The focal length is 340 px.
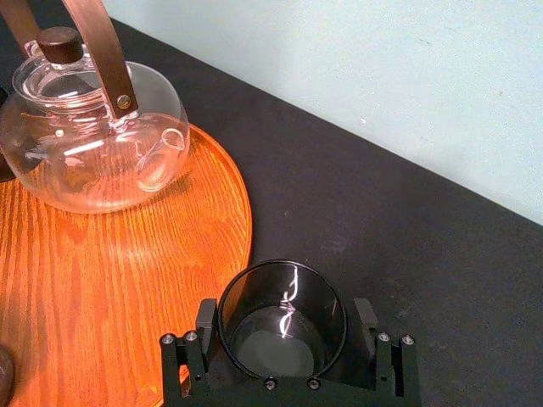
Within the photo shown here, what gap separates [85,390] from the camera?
192 mm

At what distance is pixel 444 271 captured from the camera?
25.1 centimetres

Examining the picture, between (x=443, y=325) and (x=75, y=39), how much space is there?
1.041 feet

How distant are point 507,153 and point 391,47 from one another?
5.12 inches

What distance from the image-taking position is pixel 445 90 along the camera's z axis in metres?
0.275

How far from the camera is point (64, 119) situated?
22.7 cm

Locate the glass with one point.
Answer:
[282, 331]

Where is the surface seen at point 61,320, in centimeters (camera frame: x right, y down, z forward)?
(-14.0, 7.4, 21.9)

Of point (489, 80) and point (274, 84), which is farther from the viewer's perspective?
point (274, 84)

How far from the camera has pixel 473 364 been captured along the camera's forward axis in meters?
0.208

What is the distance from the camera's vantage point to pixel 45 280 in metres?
0.237

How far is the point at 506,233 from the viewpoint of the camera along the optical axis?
276 millimetres

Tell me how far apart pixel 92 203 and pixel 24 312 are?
86 millimetres

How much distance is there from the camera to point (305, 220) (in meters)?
0.280

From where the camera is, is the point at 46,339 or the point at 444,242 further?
the point at 444,242

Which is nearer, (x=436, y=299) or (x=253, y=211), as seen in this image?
(x=436, y=299)

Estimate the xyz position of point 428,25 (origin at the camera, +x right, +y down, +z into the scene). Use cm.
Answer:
(12.0, -14.2, 25.5)
